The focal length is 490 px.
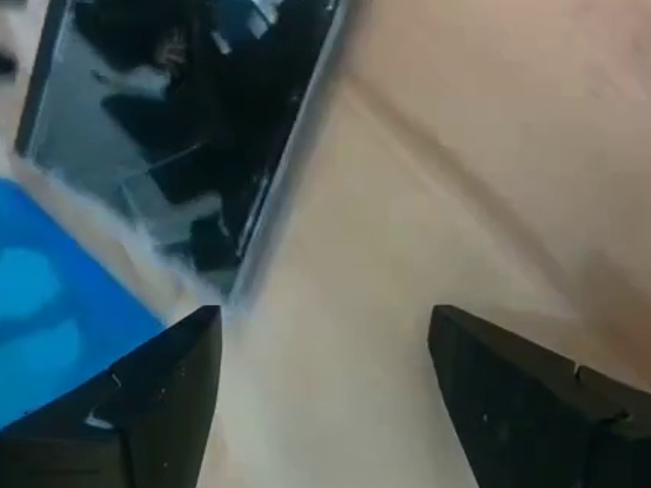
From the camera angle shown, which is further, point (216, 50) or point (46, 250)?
point (46, 250)

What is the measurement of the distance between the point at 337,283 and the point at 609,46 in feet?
0.246

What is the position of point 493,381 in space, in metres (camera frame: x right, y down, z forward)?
(0.030, 0.025, 0.089)

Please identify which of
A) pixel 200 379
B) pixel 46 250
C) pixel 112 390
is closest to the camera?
pixel 112 390

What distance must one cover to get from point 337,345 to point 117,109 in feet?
0.349

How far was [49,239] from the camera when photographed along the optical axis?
0.632 feet

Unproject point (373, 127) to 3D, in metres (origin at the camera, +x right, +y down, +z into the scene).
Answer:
(0.011, -0.028, 0.120)

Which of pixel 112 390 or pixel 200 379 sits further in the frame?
pixel 200 379

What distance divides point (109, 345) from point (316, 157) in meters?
0.105

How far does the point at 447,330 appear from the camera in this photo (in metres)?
0.107

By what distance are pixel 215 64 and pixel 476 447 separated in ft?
0.386

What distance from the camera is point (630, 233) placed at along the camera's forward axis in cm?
9.4

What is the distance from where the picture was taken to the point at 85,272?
18.0cm

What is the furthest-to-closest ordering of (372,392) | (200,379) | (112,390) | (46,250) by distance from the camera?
(46,250) → (372,392) → (200,379) → (112,390)

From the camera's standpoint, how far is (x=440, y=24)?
0.112 metres

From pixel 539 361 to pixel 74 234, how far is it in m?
0.169

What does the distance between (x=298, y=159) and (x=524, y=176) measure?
56mm

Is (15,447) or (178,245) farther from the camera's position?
(178,245)

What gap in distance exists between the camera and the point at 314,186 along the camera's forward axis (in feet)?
0.421

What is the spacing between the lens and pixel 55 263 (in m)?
0.190

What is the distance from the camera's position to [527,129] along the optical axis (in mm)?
103

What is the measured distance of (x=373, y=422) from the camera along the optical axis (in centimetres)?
12.0

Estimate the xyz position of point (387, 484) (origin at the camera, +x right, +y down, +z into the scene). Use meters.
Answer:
(0.015, 0.058, 0.118)
